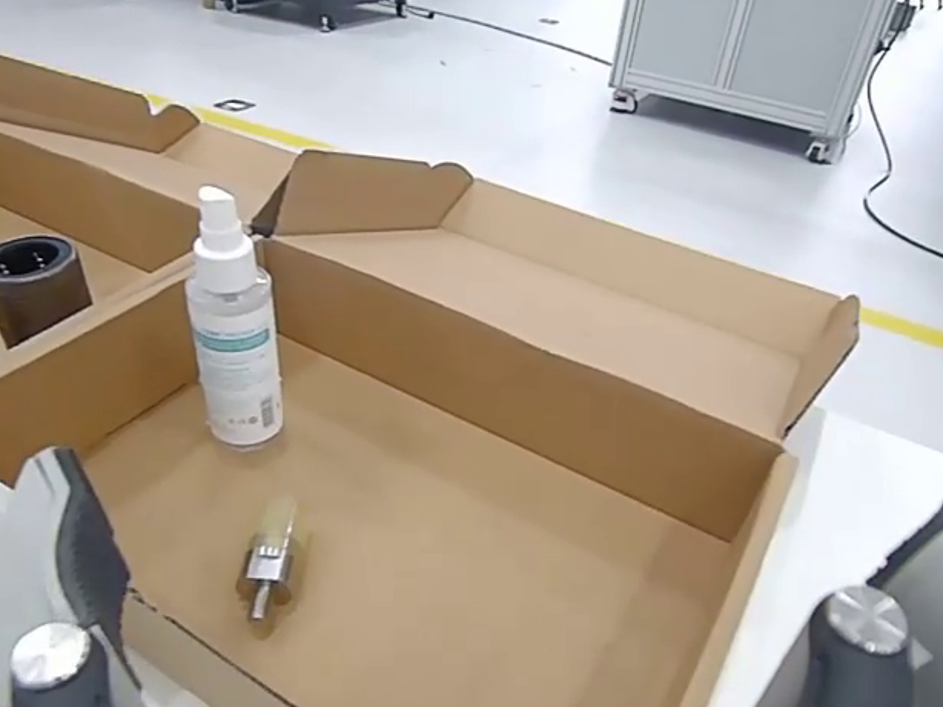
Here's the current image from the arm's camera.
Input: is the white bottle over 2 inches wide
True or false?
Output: False.
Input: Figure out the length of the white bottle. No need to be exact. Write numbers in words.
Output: Five inches.
